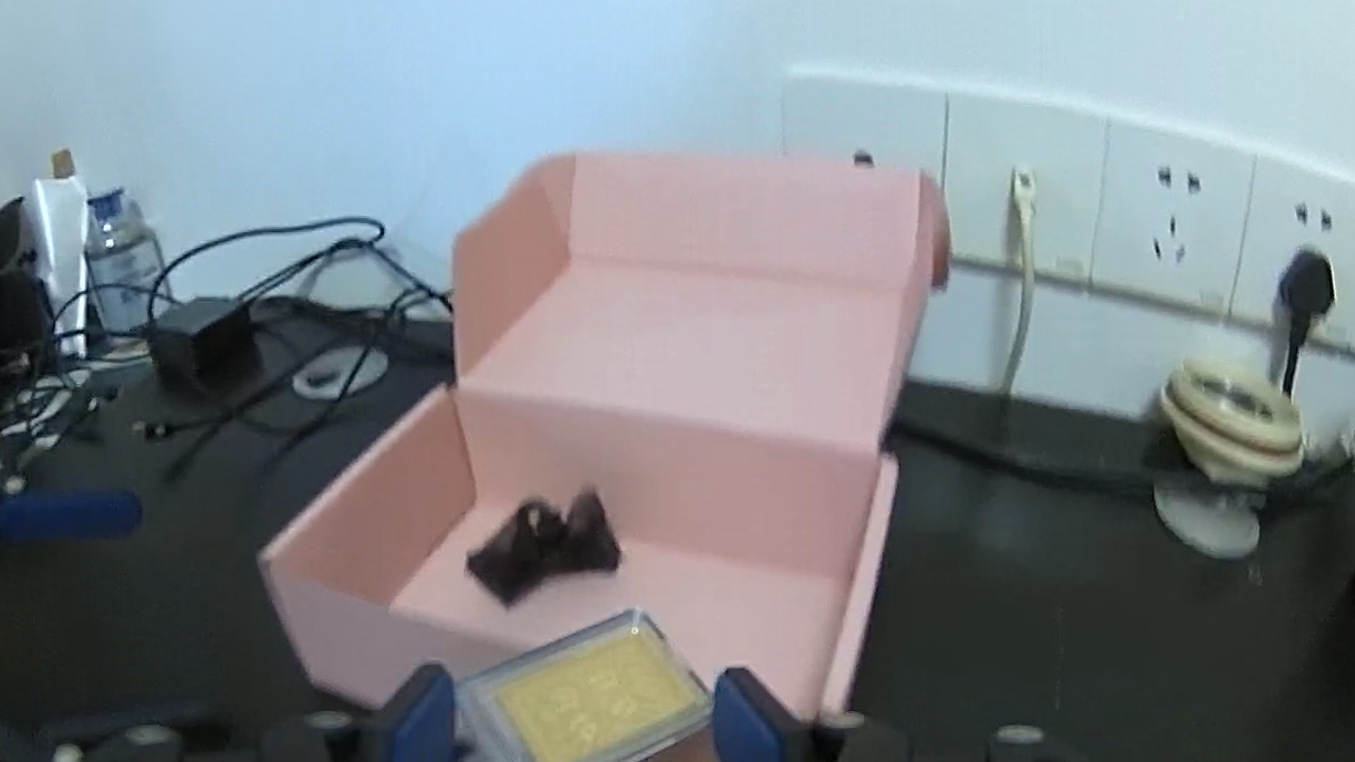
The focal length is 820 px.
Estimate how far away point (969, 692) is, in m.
0.247
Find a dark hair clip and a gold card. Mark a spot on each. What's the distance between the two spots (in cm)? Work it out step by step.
Dark hair clip: at (545, 547), depth ≈ 29.8 cm
Gold card: at (586, 702), depth ≈ 14.8 cm
Offset across the image ≈ 2.2 cm
Depth offset = 29.8 - 14.8 = 15.0 cm
Distance = √(offset across the image² + depth offset²) = √(2.2² + 15.0²) = 15.2 cm
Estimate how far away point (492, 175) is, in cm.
49.0
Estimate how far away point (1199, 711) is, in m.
0.219
